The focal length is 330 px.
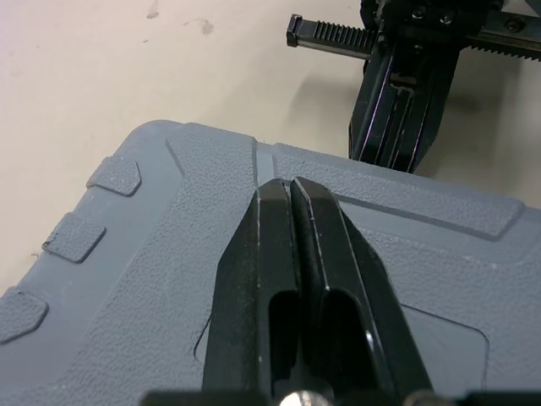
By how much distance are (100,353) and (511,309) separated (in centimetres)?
10.0

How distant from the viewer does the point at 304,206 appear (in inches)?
2.86

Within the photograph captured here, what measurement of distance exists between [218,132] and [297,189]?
5.0 centimetres

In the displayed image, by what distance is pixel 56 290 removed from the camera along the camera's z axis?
0.087 meters

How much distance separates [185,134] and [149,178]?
21 mm

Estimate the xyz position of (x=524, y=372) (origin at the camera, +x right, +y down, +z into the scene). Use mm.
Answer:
(54, 36, 70)

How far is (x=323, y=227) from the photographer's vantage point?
2.64 inches

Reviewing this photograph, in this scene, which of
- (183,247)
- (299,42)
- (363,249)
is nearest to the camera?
(363,249)

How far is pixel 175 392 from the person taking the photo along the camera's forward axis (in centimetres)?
4.4

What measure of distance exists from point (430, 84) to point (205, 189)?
104 mm

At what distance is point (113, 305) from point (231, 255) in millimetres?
40

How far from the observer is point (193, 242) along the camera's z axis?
0.094 meters

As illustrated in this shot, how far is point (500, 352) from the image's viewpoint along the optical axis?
7.4 centimetres

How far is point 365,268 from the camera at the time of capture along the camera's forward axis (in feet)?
0.203

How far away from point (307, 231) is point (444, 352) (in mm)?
44

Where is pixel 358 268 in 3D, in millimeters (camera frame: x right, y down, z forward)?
(16, 12, 61)

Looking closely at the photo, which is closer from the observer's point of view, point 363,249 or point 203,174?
point 363,249

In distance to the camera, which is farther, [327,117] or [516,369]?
[327,117]

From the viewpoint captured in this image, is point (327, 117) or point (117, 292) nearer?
point (117, 292)

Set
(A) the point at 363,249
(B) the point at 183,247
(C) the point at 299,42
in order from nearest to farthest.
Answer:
(A) the point at 363,249
(B) the point at 183,247
(C) the point at 299,42

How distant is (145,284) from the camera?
87 millimetres

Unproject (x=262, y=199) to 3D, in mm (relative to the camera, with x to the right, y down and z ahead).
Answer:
(-2, -1, 77)

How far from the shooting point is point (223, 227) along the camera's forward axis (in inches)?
3.84
